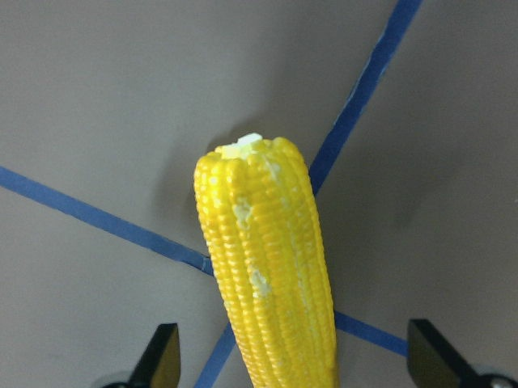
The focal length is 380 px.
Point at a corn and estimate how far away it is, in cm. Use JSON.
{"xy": [256, 206], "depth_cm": 15.7}
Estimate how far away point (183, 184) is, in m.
0.19
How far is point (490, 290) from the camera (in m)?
0.21
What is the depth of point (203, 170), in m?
0.16
